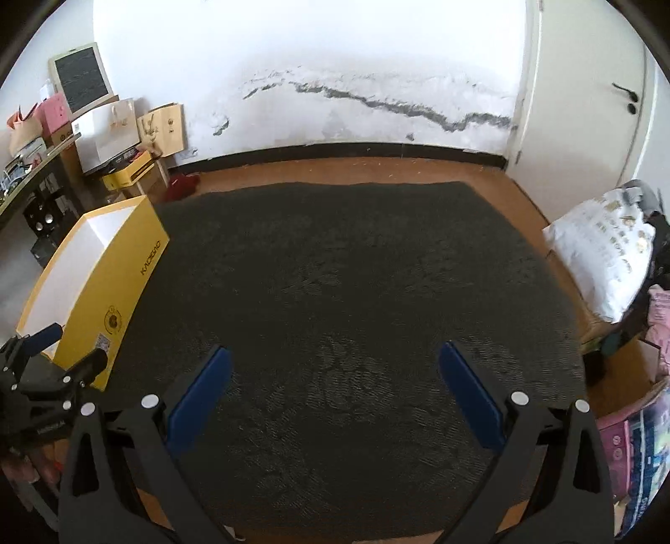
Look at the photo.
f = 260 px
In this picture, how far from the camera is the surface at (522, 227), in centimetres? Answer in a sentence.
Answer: The camera sees the surface at (522, 227) at a depth of 109.2 centimetres.
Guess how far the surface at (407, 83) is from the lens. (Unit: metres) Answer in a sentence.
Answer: Relative to the camera, the surface at (407, 83) sits at a depth of 1.156 metres.
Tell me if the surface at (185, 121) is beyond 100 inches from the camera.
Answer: No.
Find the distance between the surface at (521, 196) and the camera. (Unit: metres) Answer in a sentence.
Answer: Measured from the camera, the surface at (521, 196) is 1.285 metres away.
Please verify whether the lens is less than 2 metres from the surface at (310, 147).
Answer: Yes.
